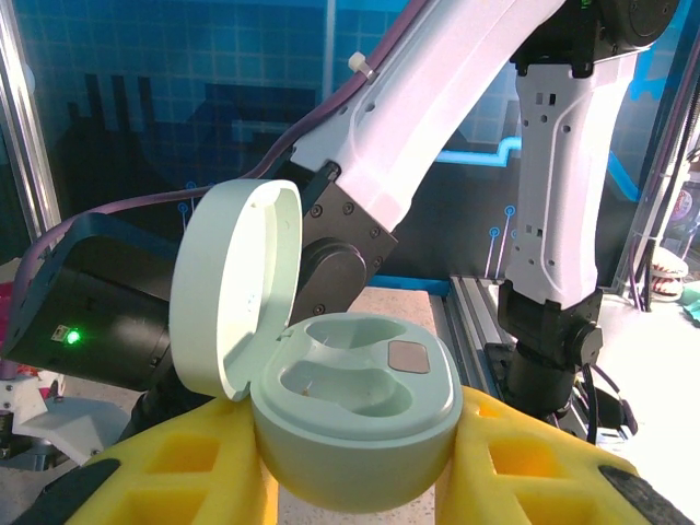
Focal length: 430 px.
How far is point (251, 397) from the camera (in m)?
0.074
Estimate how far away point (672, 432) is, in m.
0.438
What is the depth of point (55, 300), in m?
0.163
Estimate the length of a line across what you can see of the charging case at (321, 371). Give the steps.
Real size ≈ 5.7 cm
Opposite edges: (187, 228), (429, 486)
Size in pixels = sqrt((429 - 187)^2 + (486 - 228)^2) = 354 px
